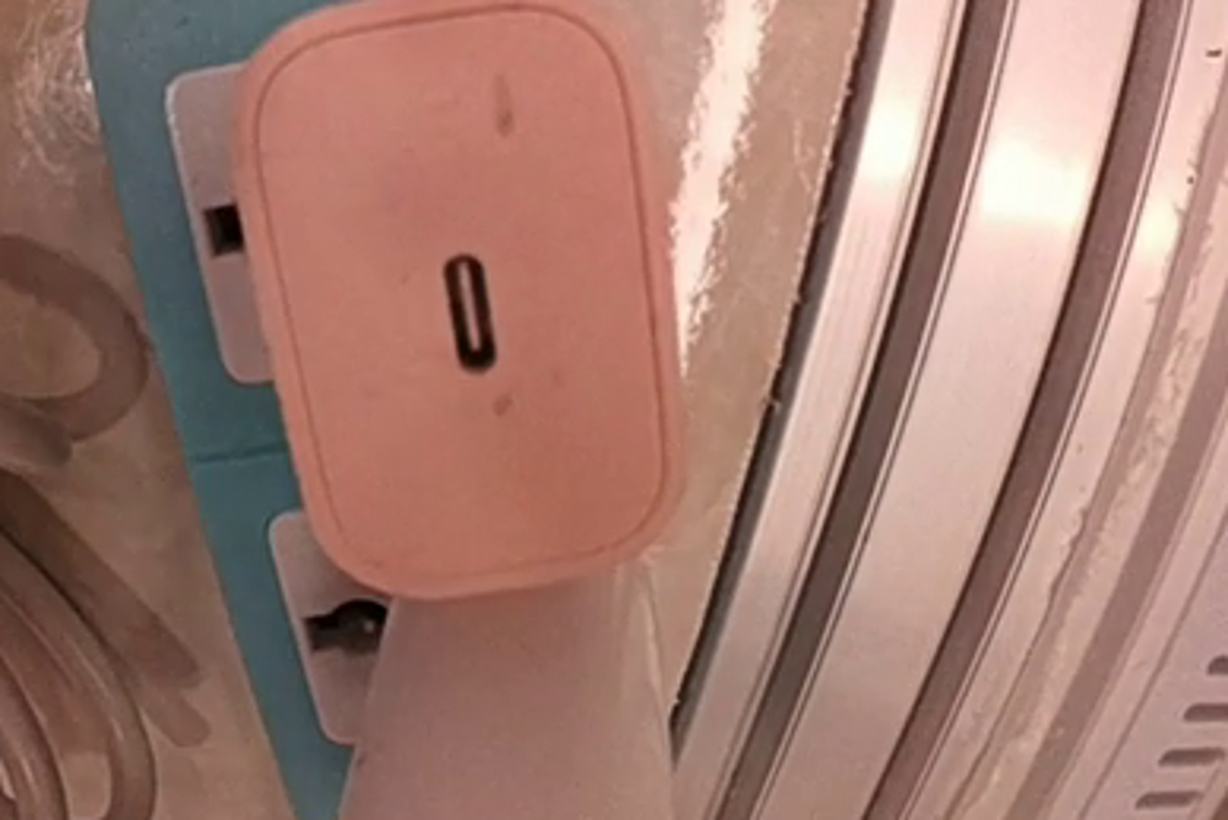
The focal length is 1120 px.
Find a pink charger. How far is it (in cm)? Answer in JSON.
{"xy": [454, 201], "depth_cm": 7.4}
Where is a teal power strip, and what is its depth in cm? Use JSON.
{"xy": [185, 4], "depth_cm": 10.4}
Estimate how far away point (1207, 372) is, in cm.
15.4
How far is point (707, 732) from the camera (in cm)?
17.5
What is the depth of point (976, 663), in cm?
17.2
